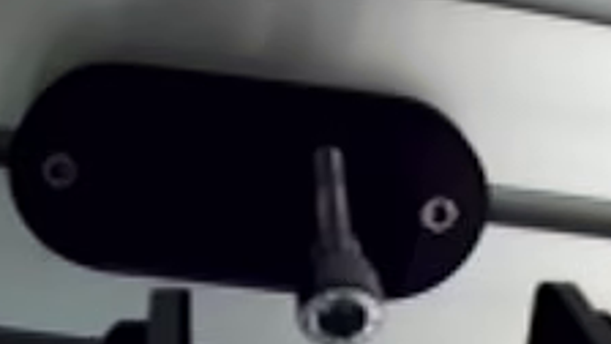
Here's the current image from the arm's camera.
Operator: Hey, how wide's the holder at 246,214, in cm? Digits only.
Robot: 4.6
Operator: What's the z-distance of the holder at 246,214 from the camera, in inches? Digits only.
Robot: 8.6
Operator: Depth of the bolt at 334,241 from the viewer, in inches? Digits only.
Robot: 7.6
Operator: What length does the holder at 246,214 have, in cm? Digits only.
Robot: 10.1
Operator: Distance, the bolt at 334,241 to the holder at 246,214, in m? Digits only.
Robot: 0.030
